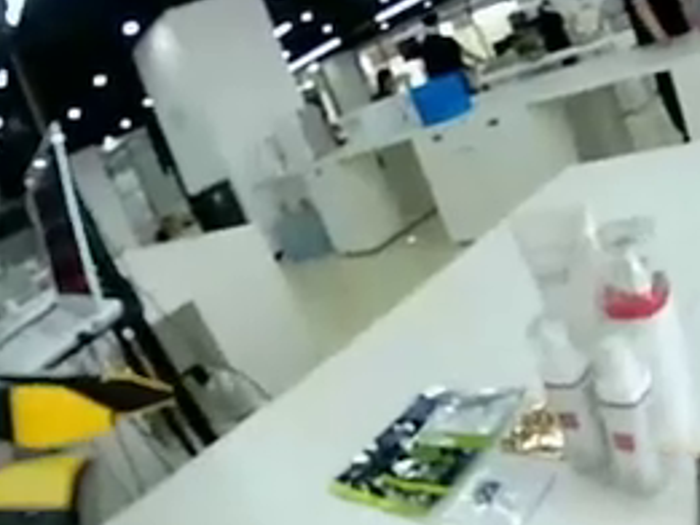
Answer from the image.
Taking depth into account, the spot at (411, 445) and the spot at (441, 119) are 284 cm apart.
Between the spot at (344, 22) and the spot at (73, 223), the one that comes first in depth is the spot at (73, 223).
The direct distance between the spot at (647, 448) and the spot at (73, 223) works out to 65 cm.
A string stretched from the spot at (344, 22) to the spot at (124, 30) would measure 210 cm.
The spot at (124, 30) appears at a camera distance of 455 cm.
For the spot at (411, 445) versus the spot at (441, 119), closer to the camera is the spot at (411, 445).
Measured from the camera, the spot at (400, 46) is 475 cm away.
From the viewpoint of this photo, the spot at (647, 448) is 29 cm away.
